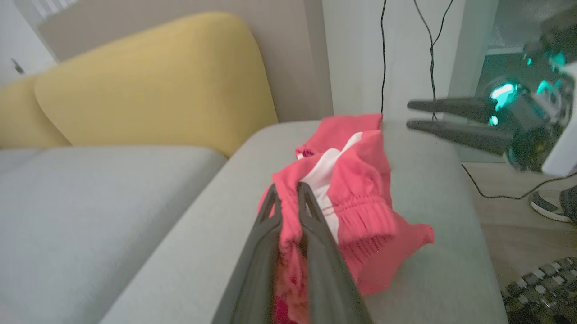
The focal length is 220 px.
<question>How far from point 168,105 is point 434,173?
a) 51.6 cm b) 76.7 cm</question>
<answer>b</answer>
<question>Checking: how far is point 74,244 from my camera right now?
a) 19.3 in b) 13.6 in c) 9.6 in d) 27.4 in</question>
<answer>a</answer>
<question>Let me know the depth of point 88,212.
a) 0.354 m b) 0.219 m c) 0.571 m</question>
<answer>c</answer>
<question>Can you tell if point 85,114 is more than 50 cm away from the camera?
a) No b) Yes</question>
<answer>b</answer>
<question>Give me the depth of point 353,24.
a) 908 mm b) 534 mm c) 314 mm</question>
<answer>a</answer>
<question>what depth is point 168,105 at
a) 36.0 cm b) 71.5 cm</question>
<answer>b</answer>
